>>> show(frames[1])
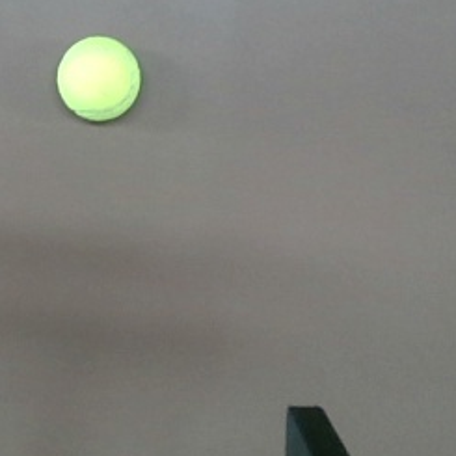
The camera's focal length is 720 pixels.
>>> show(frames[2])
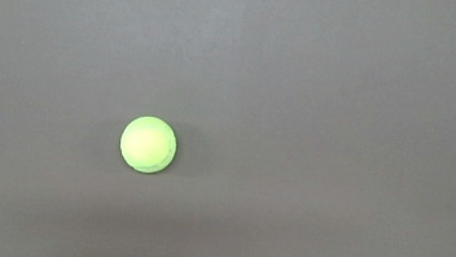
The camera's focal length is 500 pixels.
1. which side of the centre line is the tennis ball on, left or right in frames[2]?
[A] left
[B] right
[A]
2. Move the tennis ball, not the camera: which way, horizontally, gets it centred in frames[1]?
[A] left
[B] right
[B]
